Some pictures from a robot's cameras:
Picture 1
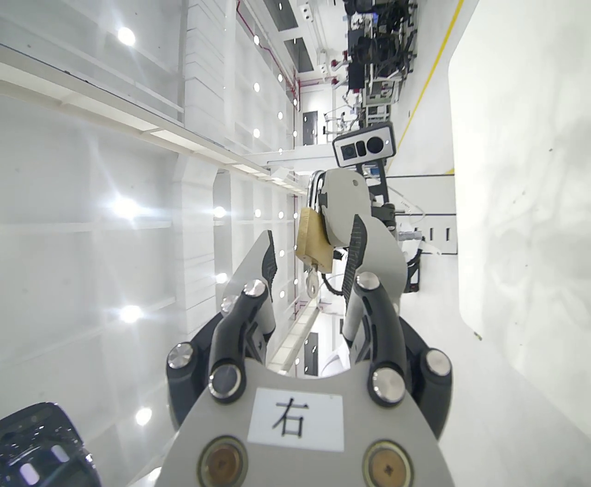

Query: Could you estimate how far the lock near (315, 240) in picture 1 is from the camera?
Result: 0.21 meters.
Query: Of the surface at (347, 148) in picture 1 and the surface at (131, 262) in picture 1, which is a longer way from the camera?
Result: The surface at (131, 262) in picture 1.
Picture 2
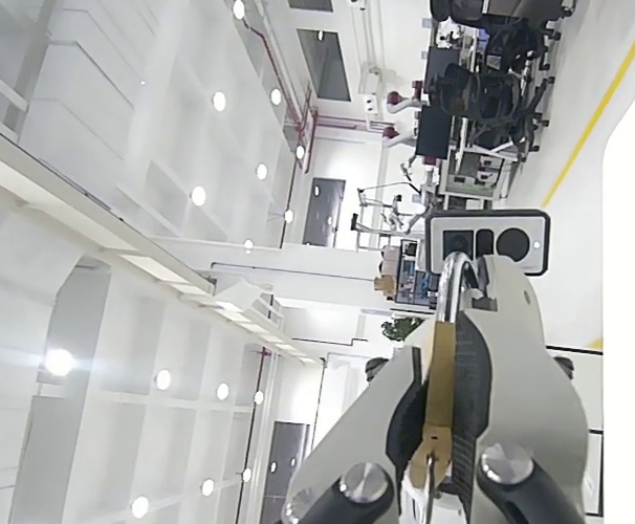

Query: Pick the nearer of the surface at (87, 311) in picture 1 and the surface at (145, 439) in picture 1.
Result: The surface at (87, 311) in picture 1.
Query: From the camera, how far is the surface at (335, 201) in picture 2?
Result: 6.27 meters.
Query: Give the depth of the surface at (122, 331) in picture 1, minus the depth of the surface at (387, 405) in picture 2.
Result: 3.04 meters.
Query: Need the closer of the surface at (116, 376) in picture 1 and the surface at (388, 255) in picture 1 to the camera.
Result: The surface at (388, 255) in picture 1.
